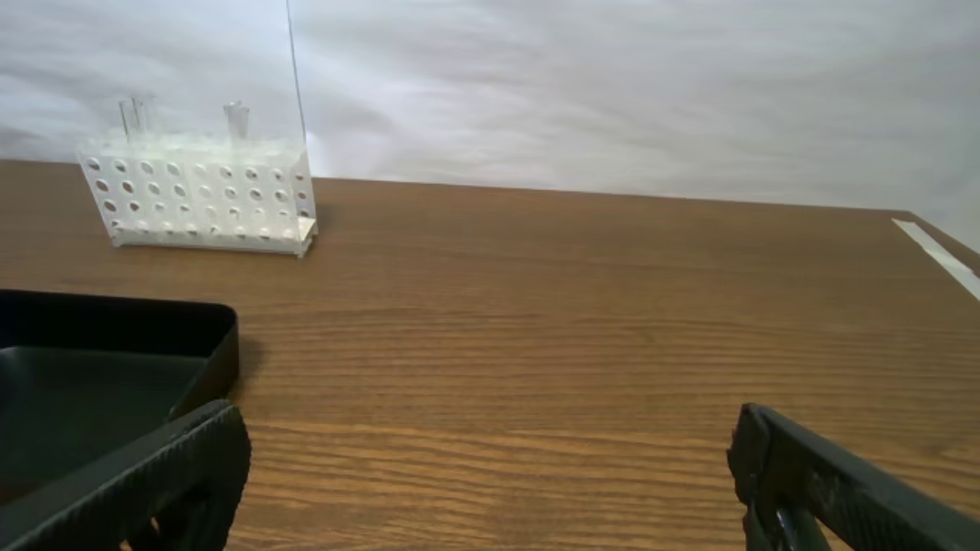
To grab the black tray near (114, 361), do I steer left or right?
Left.

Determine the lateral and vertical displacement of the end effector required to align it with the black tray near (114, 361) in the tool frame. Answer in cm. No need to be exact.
26 cm to the left / 13 cm down.

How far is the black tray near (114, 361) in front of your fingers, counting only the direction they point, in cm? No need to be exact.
19 cm.

